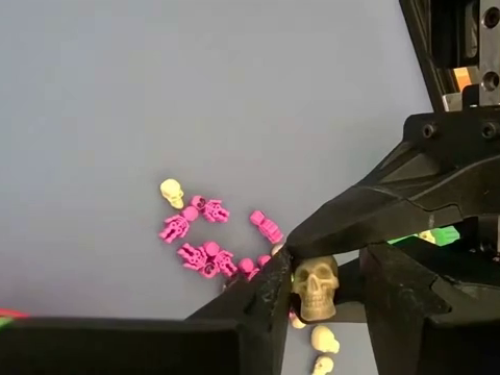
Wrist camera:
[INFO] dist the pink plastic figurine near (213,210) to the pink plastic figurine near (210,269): 4.8 cm
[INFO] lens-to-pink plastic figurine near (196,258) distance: 26.8 cm
